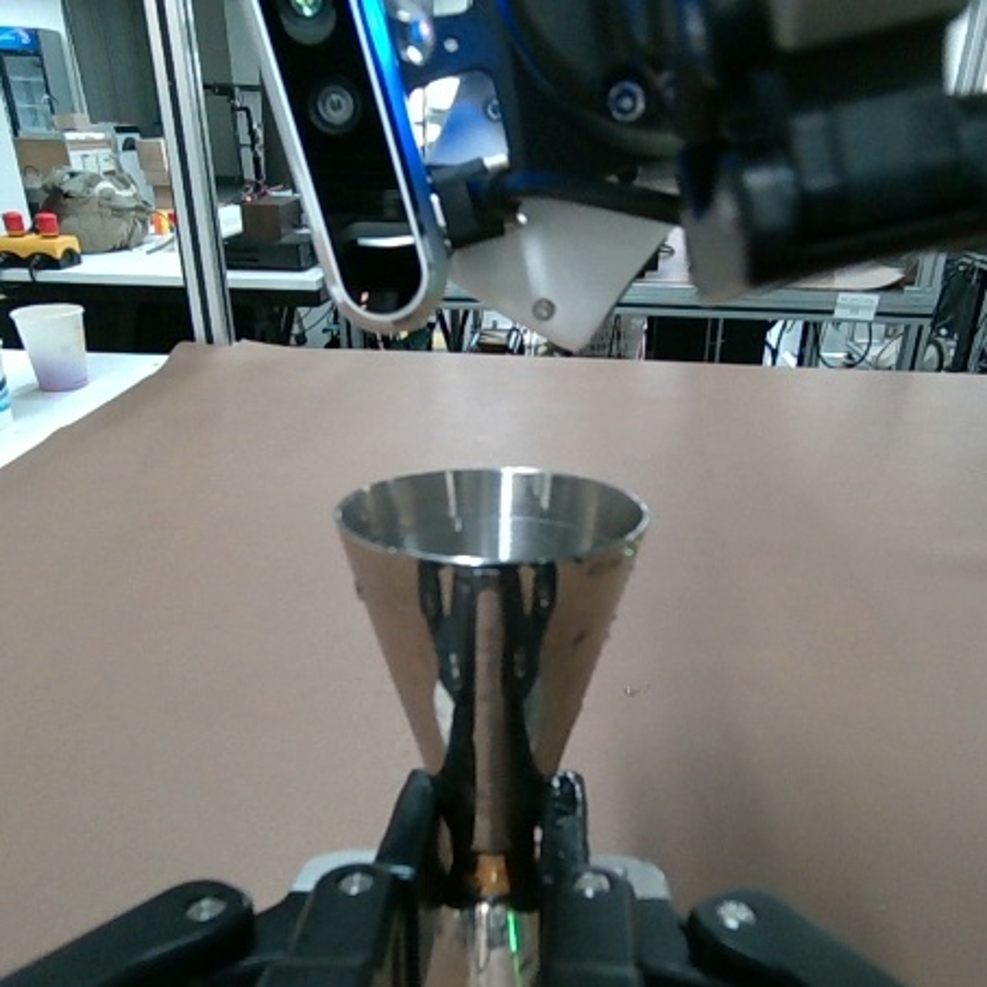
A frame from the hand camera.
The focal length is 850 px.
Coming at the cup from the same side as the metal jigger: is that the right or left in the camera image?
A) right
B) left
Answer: A
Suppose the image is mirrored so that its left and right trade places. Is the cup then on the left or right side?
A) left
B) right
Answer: B
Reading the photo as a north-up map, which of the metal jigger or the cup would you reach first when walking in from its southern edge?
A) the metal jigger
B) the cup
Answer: A
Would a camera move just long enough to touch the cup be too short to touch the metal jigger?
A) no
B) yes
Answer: A
